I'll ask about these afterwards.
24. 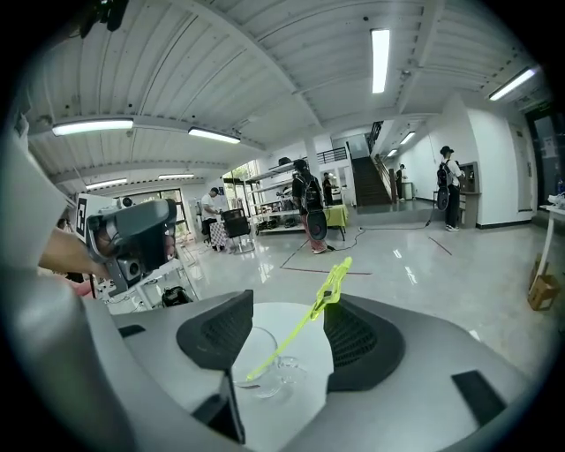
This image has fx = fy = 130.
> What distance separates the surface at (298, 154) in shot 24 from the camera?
593 centimeters, roughly.
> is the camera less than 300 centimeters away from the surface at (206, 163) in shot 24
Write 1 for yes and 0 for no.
0
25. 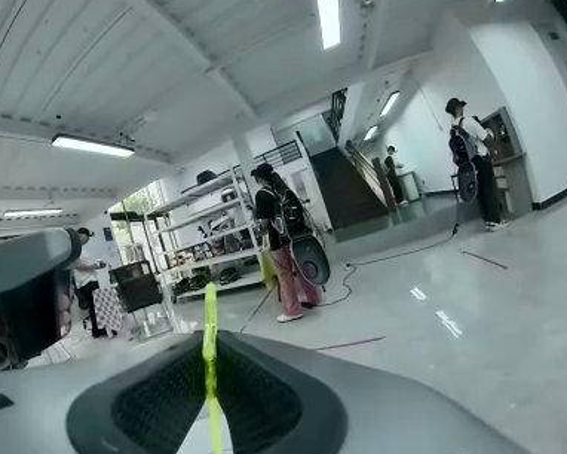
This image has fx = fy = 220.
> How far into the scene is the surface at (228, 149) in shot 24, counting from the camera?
The camera is 356 centimeters from the surface at (228, 149) in shot 24.
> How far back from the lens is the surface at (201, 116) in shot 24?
Estimated at 187 centimeters.
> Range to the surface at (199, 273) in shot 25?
414 centimeters.
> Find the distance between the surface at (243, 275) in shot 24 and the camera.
Close to 202 centimeters.
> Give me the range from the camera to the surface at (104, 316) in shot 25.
Around 222 centimeters.
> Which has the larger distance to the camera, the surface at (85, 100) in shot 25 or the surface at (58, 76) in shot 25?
Probably the surface at (85, 100) in shot 25.
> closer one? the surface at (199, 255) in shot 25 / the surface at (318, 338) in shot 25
The surface at (318, 338) in shot 25, by the look of it.
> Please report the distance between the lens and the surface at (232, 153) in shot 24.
About 387 centimeters from the camera.
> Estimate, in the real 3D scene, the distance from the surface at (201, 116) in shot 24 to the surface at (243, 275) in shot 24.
Estimated: 305 centimeters.
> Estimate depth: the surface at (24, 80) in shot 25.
About 92 centimeters from the camera.
